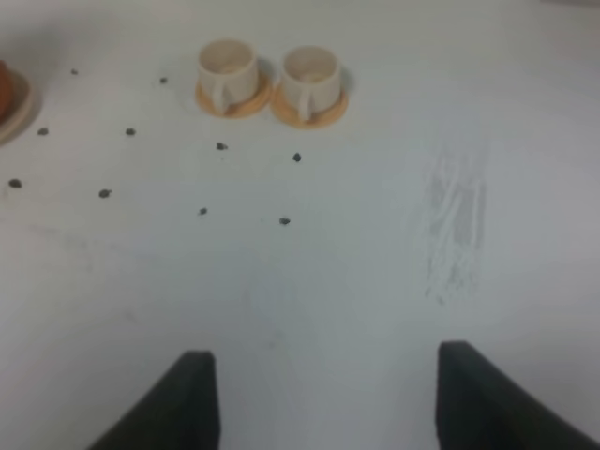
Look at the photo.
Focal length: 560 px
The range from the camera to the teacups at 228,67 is 54.9 centimetres.
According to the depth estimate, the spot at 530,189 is 48.5 centimetres from the camera.
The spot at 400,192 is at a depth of 48.6 centimetres.
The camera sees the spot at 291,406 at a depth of 38.7 centimetres.
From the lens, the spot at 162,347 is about 41.3 centimetres away.
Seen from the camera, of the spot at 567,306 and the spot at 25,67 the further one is the spot at 25,67.
